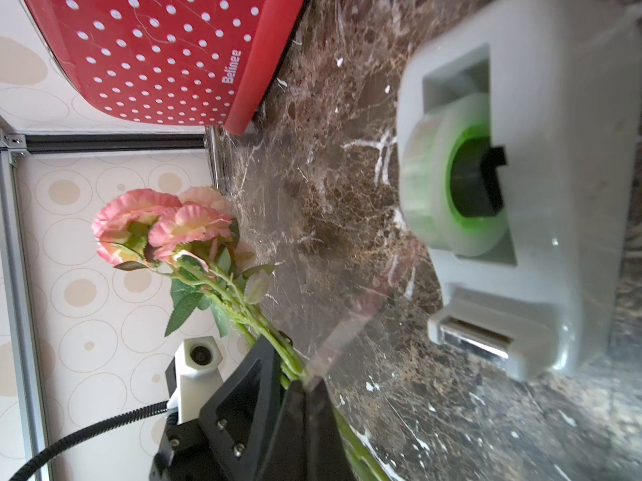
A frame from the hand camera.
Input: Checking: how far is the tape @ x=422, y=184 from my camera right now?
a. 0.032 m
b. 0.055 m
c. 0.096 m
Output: c
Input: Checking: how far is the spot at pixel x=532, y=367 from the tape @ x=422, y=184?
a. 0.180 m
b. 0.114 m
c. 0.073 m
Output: c
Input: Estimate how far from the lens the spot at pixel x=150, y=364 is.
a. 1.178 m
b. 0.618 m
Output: b
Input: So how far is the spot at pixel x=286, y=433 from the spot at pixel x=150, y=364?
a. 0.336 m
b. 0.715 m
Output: b
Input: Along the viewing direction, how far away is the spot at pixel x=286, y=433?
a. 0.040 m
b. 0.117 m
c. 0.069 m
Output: c
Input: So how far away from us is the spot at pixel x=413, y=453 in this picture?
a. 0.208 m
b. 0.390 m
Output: a
